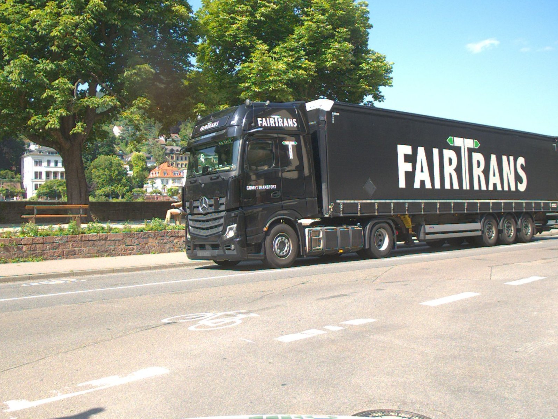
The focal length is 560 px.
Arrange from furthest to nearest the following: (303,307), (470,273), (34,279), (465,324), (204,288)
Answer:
(34,279) > (470,273) > (204,288) > (303,307) > (465,324)

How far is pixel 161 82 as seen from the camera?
24.9m

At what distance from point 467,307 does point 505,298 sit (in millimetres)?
1080

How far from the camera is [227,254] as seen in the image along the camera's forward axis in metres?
13.4

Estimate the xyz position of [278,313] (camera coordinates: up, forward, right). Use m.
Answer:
(-1.37, 7.85, -0.01)

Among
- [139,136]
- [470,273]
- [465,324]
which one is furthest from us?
[139,136]

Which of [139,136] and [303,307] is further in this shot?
[139,136]

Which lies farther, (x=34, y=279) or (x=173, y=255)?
(x=173, y=255)

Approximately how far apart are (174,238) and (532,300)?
11976 millimetres

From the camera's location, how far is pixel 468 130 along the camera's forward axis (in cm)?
1899

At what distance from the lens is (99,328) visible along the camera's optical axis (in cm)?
703

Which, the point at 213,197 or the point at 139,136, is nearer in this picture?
the point at 213,197

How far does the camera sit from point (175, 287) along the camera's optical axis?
33.3ft

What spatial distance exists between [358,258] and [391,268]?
2.85 m

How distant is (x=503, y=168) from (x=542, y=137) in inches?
133

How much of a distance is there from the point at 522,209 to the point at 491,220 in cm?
239

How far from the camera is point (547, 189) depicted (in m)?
22.5

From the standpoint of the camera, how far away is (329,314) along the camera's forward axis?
25.5ft

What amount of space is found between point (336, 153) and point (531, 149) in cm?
1062

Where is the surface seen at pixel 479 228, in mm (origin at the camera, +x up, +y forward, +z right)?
(-644, 19735, 6944)

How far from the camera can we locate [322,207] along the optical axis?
14405 mm

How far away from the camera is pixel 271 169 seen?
1362 cm

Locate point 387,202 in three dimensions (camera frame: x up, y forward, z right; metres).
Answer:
(0.18, 16.12, 3.08)
